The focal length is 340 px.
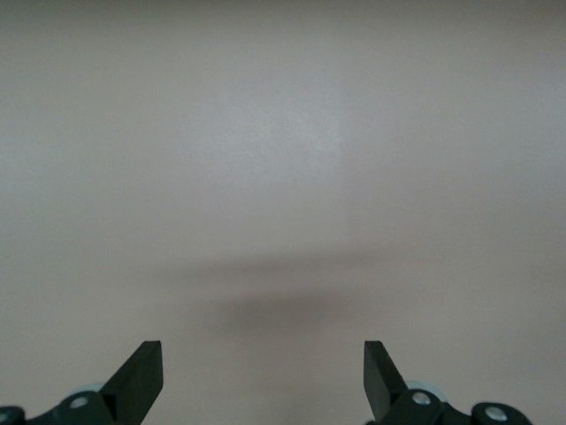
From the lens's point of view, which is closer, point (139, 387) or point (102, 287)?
point (139, 387)

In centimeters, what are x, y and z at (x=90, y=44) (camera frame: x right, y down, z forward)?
(-30.1, -26.4, 52.3)

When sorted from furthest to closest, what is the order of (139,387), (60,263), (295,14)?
(60,263) > (295,14) > (139,387)

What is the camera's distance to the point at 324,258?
0.566 m

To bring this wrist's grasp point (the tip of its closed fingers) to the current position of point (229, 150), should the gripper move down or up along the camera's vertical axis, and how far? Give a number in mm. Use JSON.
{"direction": "up", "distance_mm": 166}

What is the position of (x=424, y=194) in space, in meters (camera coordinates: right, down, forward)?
(0.226, -0.036, 0.556)

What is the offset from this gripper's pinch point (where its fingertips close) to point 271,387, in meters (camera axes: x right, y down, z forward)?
(-0.015, 0.231, 0.422)

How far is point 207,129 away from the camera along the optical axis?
1.773 ft

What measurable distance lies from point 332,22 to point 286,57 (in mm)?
89

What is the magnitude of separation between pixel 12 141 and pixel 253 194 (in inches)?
15.27

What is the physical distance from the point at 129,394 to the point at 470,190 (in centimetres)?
57.4

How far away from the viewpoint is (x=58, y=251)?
0.556m

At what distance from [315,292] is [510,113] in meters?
0.427

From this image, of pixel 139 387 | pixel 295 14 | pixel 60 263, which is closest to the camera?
pixel 139 387

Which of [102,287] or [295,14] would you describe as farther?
[102,287]

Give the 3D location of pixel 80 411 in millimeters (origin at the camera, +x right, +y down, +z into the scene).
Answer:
(-60, 57, 100)

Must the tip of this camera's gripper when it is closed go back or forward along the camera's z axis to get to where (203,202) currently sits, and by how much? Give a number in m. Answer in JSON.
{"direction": "forward", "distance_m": 0.389}

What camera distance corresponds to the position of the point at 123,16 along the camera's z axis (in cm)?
52.0

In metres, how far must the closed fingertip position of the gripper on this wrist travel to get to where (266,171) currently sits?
0.409

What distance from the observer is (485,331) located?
58.1 cm

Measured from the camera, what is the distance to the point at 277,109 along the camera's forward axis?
0.538 metres

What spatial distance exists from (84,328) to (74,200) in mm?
215

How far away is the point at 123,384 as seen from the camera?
116mm

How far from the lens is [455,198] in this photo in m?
0.557

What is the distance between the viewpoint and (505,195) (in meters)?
0.558

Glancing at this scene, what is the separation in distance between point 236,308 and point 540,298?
0.516 m
